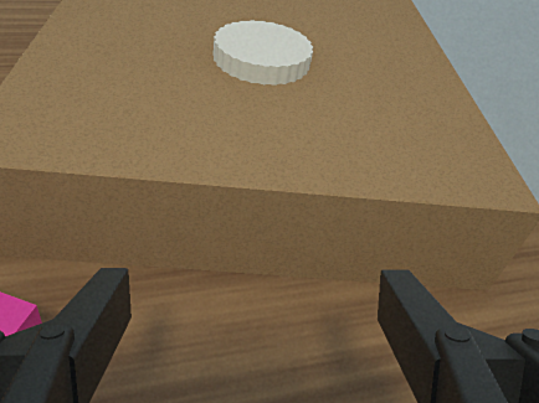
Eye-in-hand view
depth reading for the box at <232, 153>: 8.9 inches
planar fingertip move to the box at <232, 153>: left: 0.4 inches, up: 0.9 inches
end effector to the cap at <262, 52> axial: 6.4 inches
